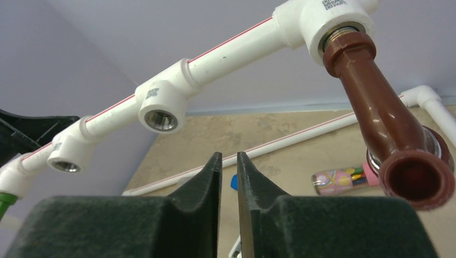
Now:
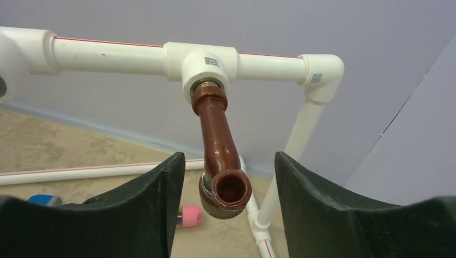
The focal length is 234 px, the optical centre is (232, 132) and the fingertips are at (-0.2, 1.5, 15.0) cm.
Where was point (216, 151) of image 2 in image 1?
[374, 120]
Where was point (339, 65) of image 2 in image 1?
out of view
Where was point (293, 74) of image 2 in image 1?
out of view
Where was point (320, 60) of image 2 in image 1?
out of view
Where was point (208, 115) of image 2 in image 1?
[351, 75]
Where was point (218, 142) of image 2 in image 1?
[374, 107]
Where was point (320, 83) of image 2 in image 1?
out of view
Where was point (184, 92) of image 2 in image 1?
[312, 56]
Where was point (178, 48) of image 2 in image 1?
[289, 7]
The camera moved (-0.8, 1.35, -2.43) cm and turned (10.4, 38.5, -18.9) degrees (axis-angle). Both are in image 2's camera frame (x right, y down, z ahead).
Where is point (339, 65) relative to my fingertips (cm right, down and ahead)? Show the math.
In image 1: out of view, so can't triangulate
Depth ≈ 23.5 cm
Right of the camera = (x - centre x) × depth / focal length = (339 - 232) × 23.5 / 234 = 10.7 cm
Down from the camera = (y - centre y) × depth / focal length = (65 - 132) × 23.5 / 234 = -6.7 cm
From the fingertips = (right, down, depth) - fingertips = (10.7, -6.7, 23.5) - (-0.2, 1.5, 15.0) = (10.9, -8.2, 8.5) cm
Between the fingers? no
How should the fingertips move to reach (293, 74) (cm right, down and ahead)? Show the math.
In image 1: out of view, so can't triangulate
Depth ≈ 23.2 cm
Right of the camera = (x - centre x) × depth / focal length = (293 - 232) × 23.2 / 234 = 6.0 cm
Down from the camera = (y - centre y) × depth / focal length = (74 - 132) × 23.2 / 234 = -5.8 cm
From the fingertips = (right, down, depth) - fingertips = (6.0, -5.8, 23.2) - (-0.2, 1.5, 15.0) = (6.2, -7.3, 8.2) cm
Between the fingers? no
